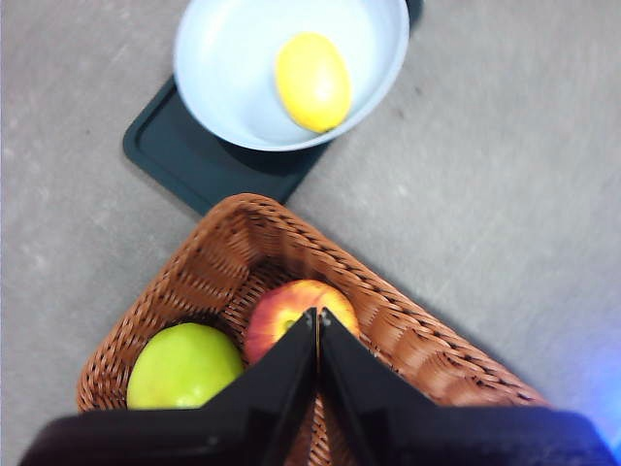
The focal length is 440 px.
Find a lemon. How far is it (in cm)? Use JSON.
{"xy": [313, 84], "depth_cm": 33.7}
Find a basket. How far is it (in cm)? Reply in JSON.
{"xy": [250, 247], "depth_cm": 35.3}
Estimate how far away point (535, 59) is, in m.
0.361
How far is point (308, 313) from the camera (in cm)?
12.7
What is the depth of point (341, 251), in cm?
29.3
